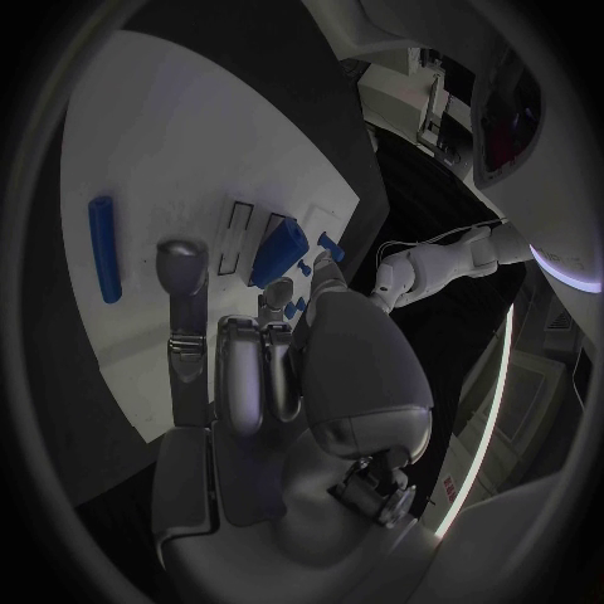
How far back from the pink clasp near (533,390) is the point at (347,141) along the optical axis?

not in view

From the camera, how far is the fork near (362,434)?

fork not visible

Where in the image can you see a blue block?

(277,252)

